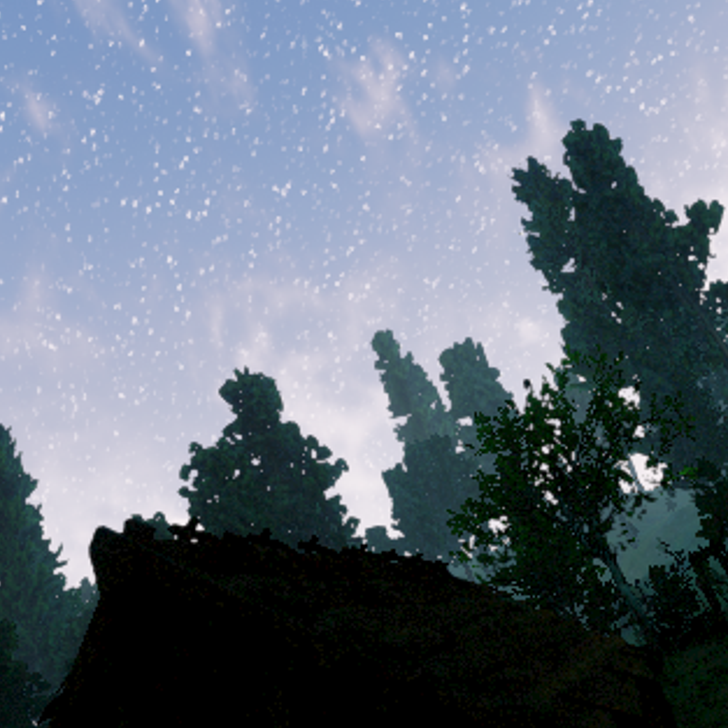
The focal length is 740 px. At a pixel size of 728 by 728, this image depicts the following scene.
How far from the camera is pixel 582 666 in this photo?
11008 mm

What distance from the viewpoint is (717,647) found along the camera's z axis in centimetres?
2691

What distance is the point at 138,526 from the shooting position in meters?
9.73

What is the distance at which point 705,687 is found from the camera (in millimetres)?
23218
